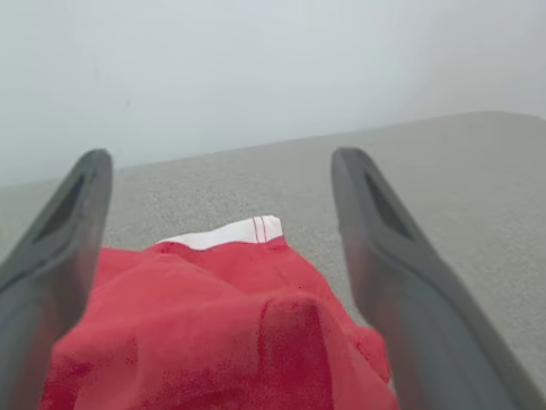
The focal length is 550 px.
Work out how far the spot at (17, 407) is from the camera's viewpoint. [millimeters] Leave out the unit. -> 69
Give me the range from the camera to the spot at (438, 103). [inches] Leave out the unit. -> 33.5
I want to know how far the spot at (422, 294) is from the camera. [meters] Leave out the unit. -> 0.077
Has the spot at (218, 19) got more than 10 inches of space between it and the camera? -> yes
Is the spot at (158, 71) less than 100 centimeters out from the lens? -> yes
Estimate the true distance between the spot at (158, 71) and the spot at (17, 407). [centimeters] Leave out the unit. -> 57.1
